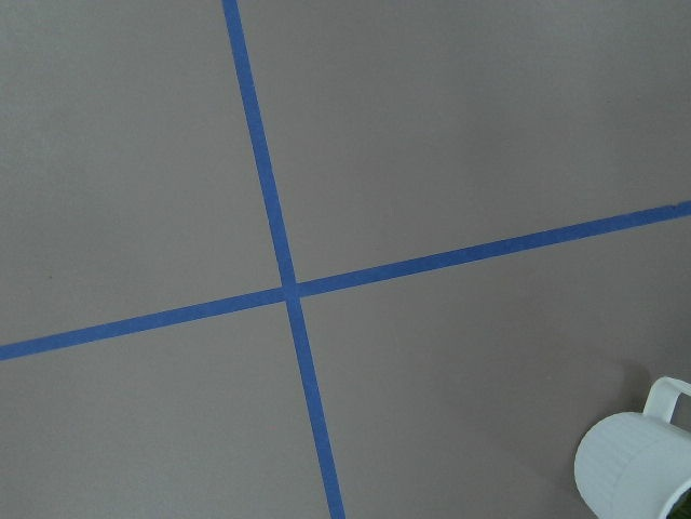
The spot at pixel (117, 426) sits 34.0 cm from the camera.
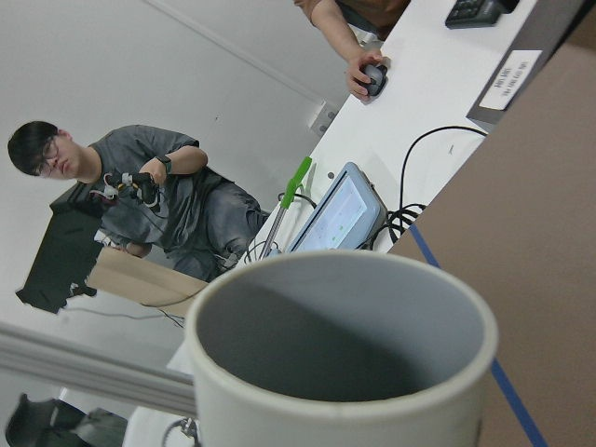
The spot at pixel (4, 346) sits 53.1 cm from the camera.
